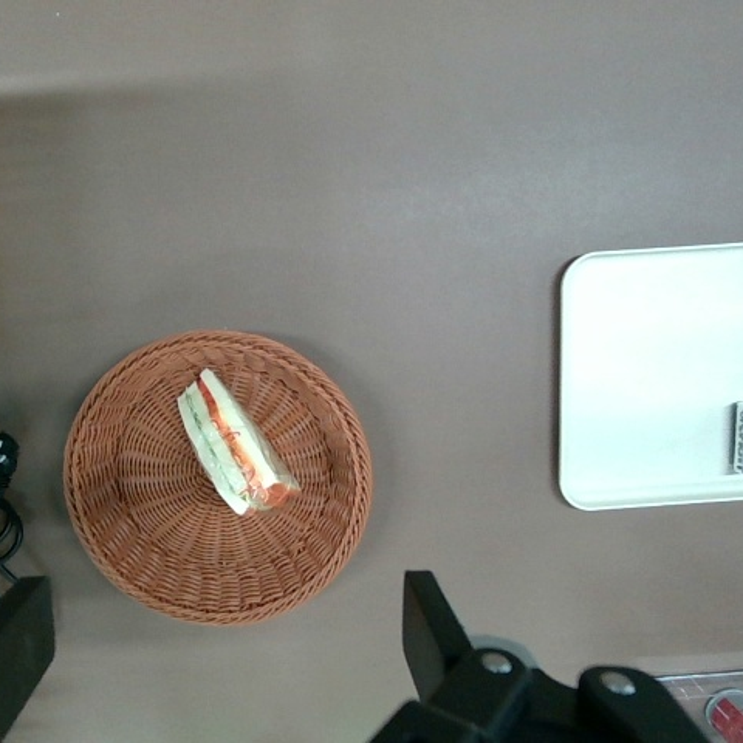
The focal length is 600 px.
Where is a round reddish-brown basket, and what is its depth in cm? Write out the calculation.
Position in the image: (140, 519)
Edge pixels: (64, 478), (372, 478)
Size in the image = 372 - 64 = 308 px
True size ≈ 29.3 cm
Depth = focal length * true size / size in the image = 600 * 29.3 / 308 = 57.1 cm
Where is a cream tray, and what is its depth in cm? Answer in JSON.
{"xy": [643, 373], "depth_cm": 60.3}
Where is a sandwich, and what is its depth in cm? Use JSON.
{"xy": [232, 443], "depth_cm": 52.4}
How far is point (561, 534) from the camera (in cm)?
63.5
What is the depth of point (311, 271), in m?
0.585
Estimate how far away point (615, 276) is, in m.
0.585
